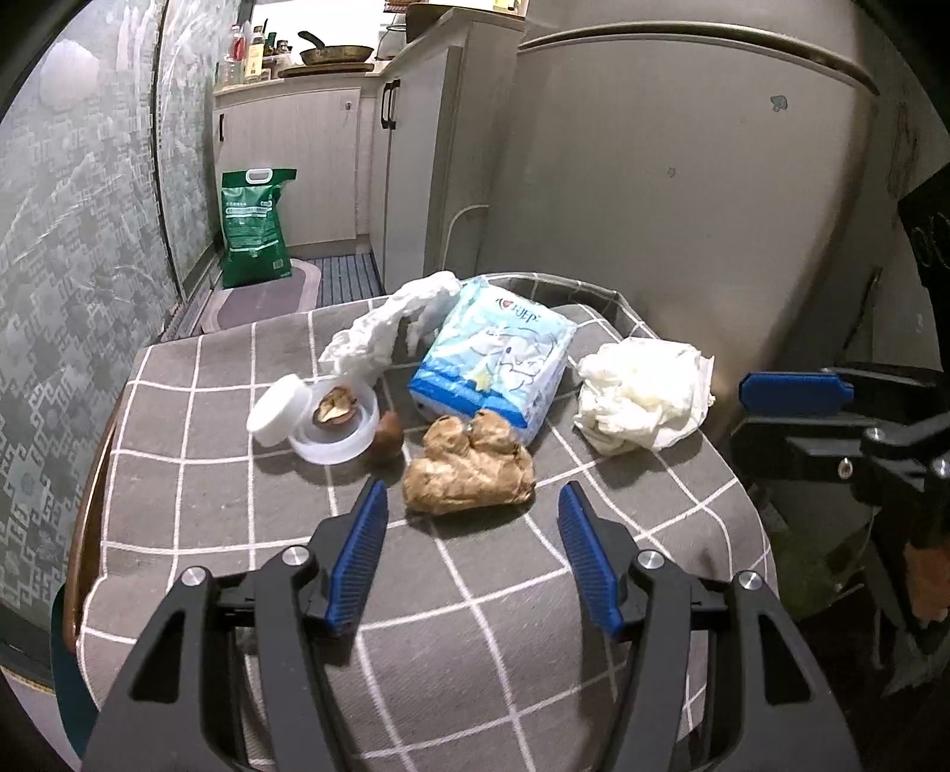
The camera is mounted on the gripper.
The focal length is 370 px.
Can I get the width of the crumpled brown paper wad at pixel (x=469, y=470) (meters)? 0.031 meters
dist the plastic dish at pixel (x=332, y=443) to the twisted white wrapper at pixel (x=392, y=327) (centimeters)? 5.3 centimeters
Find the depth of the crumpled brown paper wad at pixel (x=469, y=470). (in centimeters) 11.7 centimeters
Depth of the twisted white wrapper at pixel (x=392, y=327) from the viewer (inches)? 5.8 inches
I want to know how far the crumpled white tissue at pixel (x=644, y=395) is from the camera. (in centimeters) 14.6 centimeters
